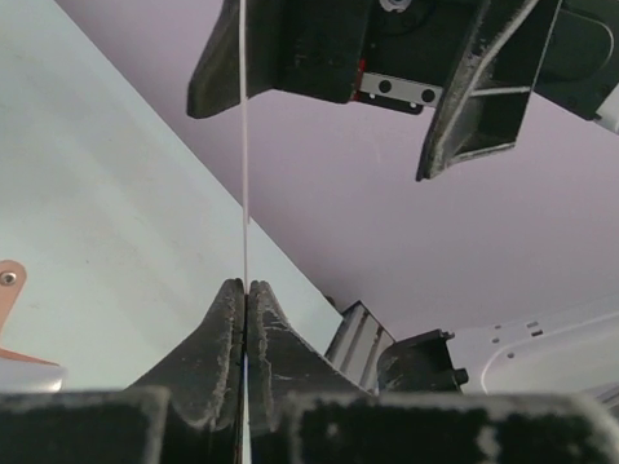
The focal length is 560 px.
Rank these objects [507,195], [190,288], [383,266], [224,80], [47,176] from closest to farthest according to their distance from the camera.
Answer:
[224,80]
[47,176]
[190,288]
[507,195]
[383,266]

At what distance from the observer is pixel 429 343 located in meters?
0.473

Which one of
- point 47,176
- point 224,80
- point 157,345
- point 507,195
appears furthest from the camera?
point 507,195

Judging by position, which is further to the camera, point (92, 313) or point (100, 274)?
point (100, 274)

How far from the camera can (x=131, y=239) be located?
20.09 inches

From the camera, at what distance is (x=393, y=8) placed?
0.249m

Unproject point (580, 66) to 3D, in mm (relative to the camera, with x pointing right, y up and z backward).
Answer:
(140, 86, -301)

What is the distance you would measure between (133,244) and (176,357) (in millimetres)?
439

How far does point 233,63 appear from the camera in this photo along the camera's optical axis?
0.697 ft

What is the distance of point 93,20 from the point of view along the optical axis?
2.559ft

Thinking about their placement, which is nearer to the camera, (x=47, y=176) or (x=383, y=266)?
(x=47, y=176)

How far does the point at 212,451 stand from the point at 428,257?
0.735 meters

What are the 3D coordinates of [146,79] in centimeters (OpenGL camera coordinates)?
(-23.7, 22.2, -78.4)

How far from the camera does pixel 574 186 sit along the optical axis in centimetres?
69.3

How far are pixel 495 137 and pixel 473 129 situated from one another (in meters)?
0.015

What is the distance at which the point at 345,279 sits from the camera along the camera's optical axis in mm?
798

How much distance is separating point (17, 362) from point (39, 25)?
50.4 centimetres

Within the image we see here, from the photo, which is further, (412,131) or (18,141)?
(412,131)

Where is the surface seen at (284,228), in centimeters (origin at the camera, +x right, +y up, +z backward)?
(-3.7, 0.6, -79.8)

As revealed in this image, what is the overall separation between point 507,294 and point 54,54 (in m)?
0.642

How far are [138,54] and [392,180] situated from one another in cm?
40.1

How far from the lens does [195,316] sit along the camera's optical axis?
506mm

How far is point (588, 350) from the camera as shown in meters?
0.419
